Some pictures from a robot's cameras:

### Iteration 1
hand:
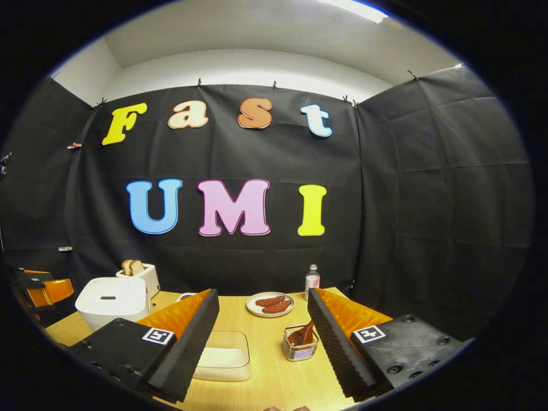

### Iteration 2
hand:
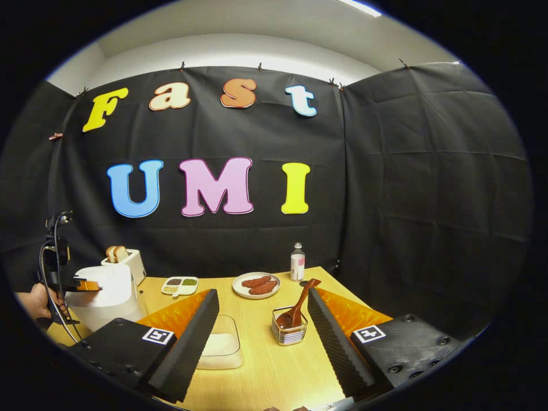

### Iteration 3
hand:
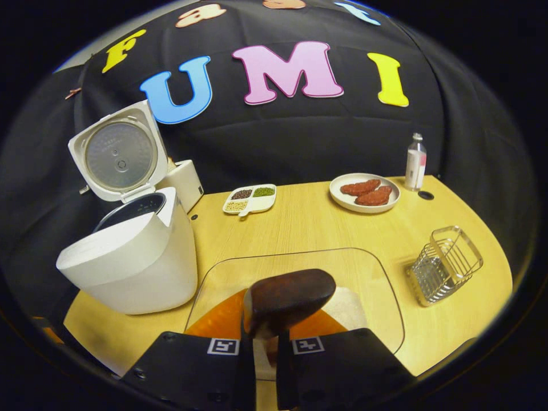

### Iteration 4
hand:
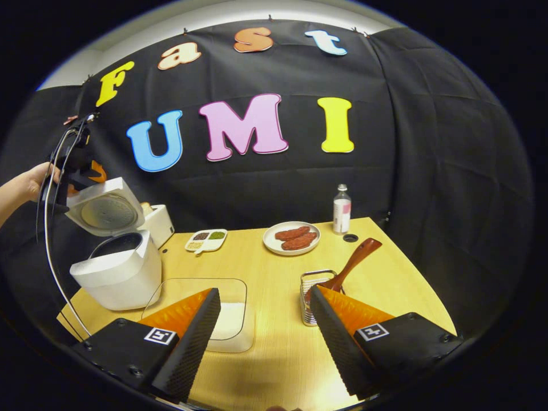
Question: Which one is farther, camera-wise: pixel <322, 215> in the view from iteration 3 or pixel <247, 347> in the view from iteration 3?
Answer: Comparing pixel <322, 215> in the view from iteration 3 with pixel <247, 347> in the view from iteration 3, the object at greater depth is pixel <322, 215> in the view from iteration 3.

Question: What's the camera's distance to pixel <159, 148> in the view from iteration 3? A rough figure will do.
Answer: Pixel <159, 148> in the view from iteration 3 appears at a camera distance of 12 in.

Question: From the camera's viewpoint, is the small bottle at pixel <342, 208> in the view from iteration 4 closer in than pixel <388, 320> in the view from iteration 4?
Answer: nope

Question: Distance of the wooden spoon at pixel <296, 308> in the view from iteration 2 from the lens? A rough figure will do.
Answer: From where the picture was taken, the wooden spoon at pixel <296, 308> in the view from iteration 2 is about 15 in away.

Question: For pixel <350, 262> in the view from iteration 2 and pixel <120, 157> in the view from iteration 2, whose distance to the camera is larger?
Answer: Measured from the camera, the farther of pixel <350, 262> in the view from iteration 2 and pixel <120, 157> in the view from iteration 2 is pixel <350, 262> in the view from iteration 2.

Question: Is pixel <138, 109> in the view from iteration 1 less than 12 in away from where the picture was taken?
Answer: nope

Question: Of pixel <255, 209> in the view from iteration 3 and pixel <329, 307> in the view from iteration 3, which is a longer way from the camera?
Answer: Out of pixel <255, 209> in the view from iteration 3 and pixel <329, 307> in the view from iteration 3, the one further from the camera is pixel <255, 209> in the view from iteration 3.

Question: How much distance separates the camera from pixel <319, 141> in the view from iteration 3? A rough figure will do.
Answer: The camera is separated from pixel <319, 141> in the view from iteration 3 by 24 in.

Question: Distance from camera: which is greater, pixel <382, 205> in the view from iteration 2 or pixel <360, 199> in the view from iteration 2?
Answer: Seen from the camera, of pixel <382, 205> in the view from iteration 2 and pixel <360, 199> in the view from iteration 2 the further one is pixel <360, 199> in the view from iteration 2.

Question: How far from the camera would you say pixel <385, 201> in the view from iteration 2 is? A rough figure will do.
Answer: Pixel <385, 201> in the view from iteration 2 has a depth from the camera of 34 in.

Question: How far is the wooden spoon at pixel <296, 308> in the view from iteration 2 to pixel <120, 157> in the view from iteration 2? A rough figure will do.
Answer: The vector from the wooden spoon at pixel <296, 308> in the view from iteration 2 to pixel <120, 157> in the view from iteration 2 has a length of 41 in.

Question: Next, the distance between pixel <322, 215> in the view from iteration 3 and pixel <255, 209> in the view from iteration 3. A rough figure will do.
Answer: Pixel <322, 215> in the view from iteration 3 and pixel <255, 209> in the view from iteration 3 sit about 7 in from each other.

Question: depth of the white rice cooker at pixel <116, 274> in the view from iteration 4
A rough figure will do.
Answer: Along the camera's viewing axis, the white rice cooker at pixel <116, 274> in the view from iteration 4 is 10 in out.

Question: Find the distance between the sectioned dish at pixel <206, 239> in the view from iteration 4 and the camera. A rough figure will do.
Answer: Along the camera's viewing axis, the sectioned dish at pixel <206, 239> in the view from iteration 4 is 26 in out.

